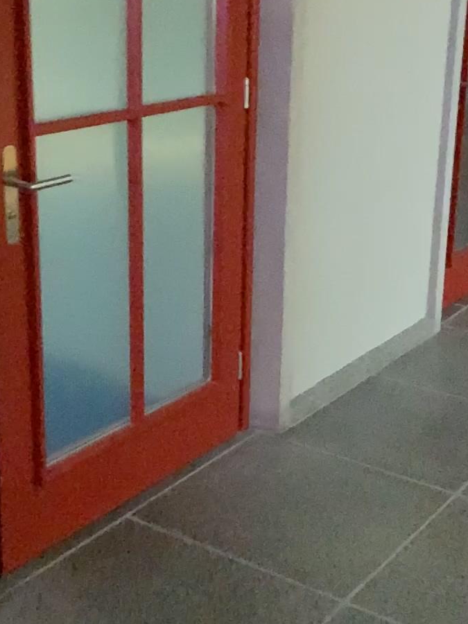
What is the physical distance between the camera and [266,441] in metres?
3.51

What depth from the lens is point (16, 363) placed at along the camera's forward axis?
8.57 ft

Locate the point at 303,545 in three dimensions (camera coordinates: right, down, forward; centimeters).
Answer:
(18, 62, 293)

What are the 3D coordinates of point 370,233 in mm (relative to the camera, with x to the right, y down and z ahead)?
(491, -282, 3947)

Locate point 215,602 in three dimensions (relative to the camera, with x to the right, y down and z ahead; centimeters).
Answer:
(-5, 70, 267)

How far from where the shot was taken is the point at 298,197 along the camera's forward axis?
3469mm

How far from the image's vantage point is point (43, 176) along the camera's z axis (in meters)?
2.63

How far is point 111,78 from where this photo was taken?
313cm

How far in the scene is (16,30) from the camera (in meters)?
2.41

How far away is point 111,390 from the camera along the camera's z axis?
2948 mm

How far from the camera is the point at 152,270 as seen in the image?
3.55 meters

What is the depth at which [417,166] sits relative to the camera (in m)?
4.21
